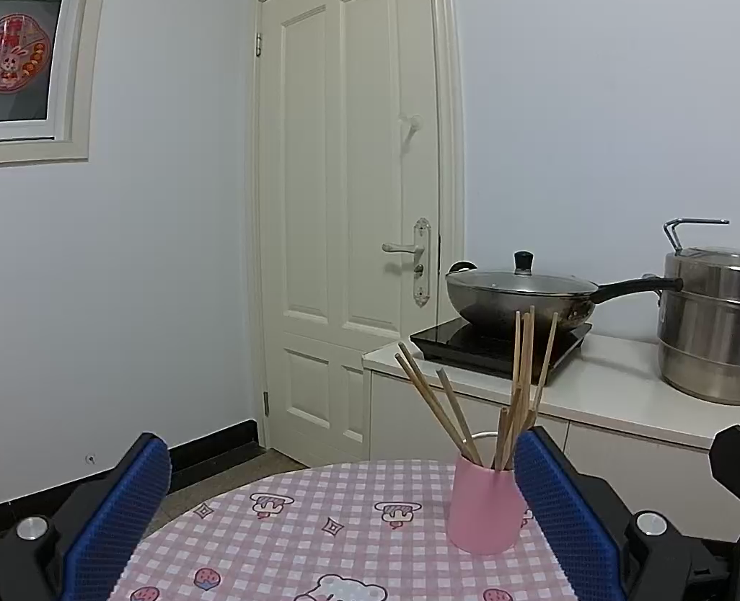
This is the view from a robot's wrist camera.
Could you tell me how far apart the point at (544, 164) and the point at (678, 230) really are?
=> 37.9 cm
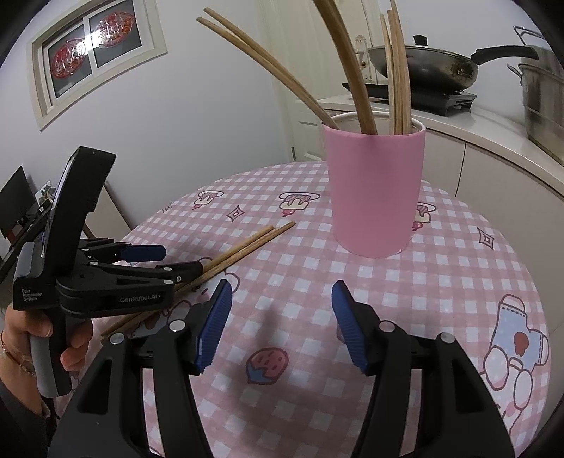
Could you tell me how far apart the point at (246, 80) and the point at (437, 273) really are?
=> 162.0 cm
